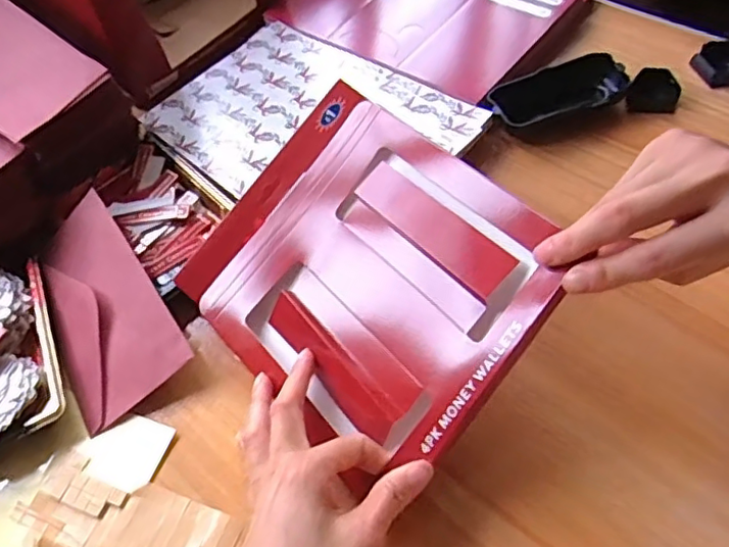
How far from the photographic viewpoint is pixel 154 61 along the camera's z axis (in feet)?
1.94

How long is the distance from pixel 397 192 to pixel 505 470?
0.18 m

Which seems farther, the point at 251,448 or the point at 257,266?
the point at 257,266

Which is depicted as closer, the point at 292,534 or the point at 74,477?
the point at 292,534

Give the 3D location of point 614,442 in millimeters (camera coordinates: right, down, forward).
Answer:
(150, 102, 378)

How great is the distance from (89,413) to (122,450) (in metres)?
0.04

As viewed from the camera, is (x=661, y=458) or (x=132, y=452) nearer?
(x=661, y=458)

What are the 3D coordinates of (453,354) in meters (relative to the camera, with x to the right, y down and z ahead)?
(0.051, 0.046, 0.358)

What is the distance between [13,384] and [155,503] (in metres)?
0.13

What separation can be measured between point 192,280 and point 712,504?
36.4 cm

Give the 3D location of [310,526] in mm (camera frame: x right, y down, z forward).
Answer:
(-26, 123, 306)

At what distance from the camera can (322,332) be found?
0.42 m

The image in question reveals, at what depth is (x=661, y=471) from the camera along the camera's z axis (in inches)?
14.39

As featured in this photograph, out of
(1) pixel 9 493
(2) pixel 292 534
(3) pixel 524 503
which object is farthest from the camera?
(1) pixel 9 493

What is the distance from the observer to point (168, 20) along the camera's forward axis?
0.70 meters

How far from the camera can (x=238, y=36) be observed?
63.8 centimetres

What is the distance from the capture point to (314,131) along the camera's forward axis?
45.7cm

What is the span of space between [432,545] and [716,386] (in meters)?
0.20

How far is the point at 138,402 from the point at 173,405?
2.3 centimetres

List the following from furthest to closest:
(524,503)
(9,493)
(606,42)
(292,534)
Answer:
1. (606,42)
2. (9,493)
3. (524,503)
4. (292,534)

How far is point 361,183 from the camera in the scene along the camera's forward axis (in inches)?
16.47

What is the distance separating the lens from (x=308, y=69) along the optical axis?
0.58m

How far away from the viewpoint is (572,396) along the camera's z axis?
0.40 metres
